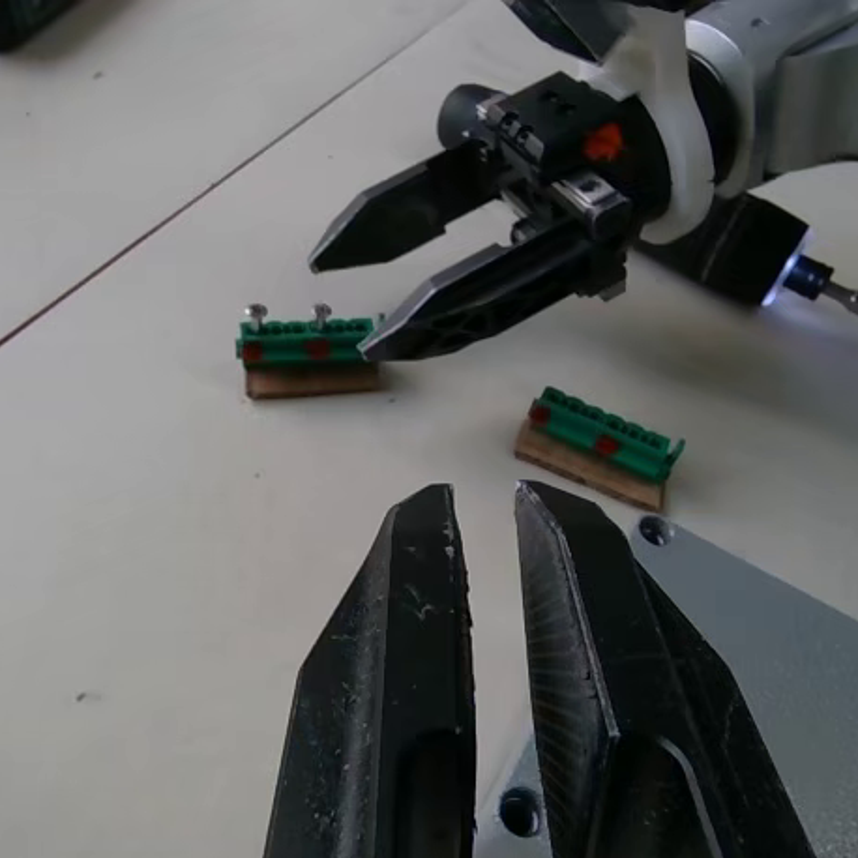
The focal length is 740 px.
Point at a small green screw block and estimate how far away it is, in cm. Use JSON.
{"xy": [589, 429], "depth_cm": 23.3}
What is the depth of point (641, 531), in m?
0.165
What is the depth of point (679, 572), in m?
0.157
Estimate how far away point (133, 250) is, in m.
0.279
